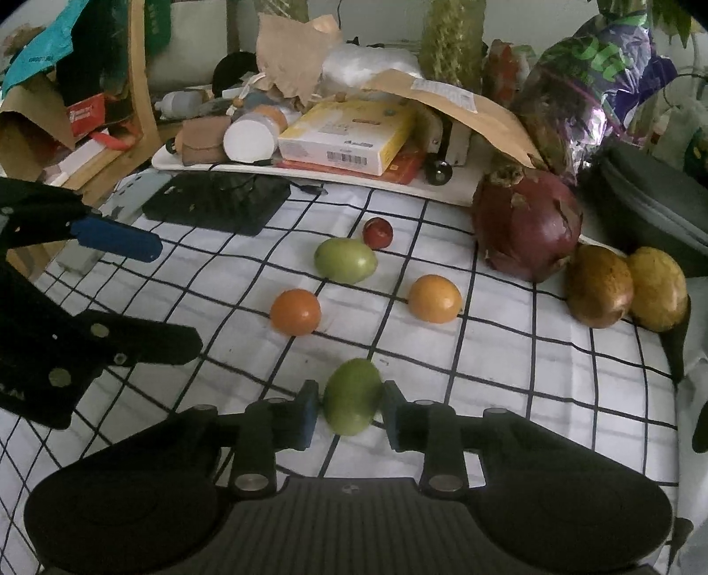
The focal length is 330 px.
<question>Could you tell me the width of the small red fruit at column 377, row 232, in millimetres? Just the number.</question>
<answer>21</answer>
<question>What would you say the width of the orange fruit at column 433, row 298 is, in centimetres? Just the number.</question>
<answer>3.1</answer>
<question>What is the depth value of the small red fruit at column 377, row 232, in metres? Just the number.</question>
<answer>0.222</answer>
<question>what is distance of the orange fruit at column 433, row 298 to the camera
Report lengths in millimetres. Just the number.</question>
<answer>180</answer>
